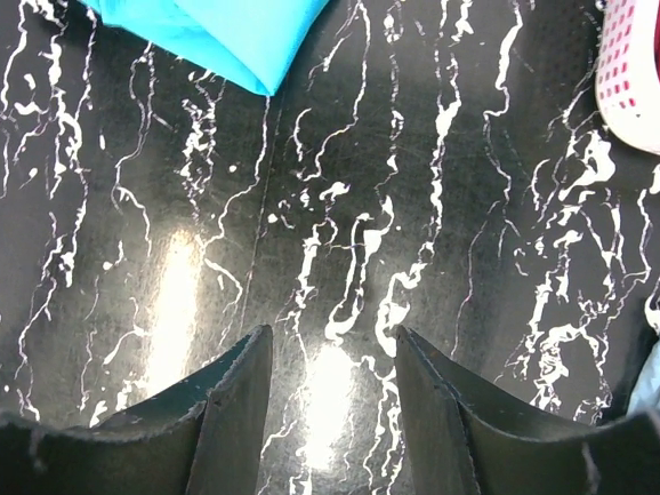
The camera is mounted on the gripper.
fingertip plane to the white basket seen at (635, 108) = 188 millimetres
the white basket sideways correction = 197 millimetres to the right
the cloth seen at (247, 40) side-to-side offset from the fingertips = 57 millimetres to the left
